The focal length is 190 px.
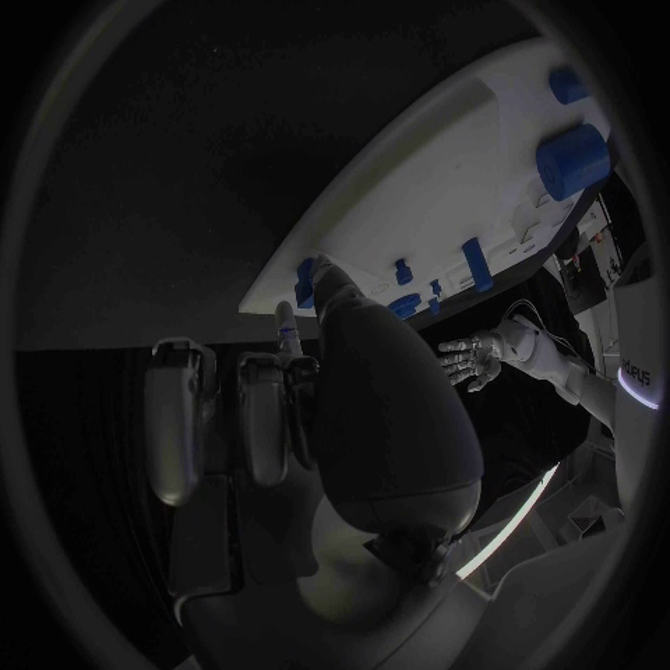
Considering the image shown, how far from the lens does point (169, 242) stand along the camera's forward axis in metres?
0.085

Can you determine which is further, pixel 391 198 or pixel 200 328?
pixel 200 328

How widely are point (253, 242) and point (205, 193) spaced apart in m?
0.045

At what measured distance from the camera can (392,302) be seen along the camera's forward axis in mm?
294

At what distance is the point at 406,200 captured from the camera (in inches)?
3.33

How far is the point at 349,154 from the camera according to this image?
7.8cm

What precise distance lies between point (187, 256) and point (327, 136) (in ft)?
0.350

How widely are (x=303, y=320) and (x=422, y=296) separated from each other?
0.701 feet

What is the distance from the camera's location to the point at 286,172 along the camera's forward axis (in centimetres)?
8.0

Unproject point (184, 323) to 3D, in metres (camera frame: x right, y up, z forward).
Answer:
(-0.168, 0.011, 0.177)

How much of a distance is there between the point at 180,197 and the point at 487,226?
0.217 metres

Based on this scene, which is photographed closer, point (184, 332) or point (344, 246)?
point (344, 246)

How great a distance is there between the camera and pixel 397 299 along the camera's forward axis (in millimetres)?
288

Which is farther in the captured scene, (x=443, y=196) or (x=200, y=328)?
(x=200, y=328)

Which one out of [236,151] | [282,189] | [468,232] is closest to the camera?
[236,151]

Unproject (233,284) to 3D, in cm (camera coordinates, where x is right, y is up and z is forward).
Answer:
(-8.5, 3.6, 14.9)

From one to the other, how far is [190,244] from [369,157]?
11.4 centimetres

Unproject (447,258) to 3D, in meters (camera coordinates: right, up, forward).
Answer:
(0.115, 0.060, 0.158)

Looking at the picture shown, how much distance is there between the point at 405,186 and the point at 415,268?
0.099m

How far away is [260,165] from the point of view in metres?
0.072

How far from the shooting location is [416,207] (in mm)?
90

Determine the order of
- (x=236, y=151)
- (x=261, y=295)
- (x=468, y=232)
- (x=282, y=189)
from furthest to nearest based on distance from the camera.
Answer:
(x=261, y=295) → (x=468, y=232) → (x=282, y=189) → (x=236, y=151)

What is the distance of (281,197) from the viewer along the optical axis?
0.092m
